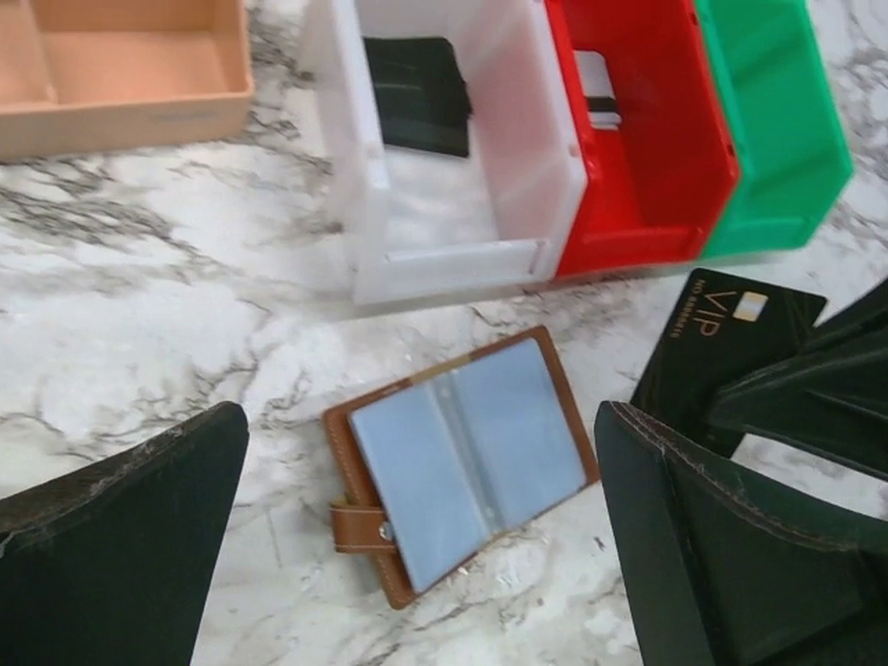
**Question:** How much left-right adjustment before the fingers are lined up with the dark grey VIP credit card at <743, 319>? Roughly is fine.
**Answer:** 12 centimeters to the right.

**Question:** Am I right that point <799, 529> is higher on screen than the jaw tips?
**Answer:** No.

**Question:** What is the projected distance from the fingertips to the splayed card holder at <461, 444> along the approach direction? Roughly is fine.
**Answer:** 9 centimeters.

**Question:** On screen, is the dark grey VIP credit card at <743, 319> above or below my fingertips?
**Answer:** Above.

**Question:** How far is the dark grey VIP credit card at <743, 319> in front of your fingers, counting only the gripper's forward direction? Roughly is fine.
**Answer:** 7 centimeters.

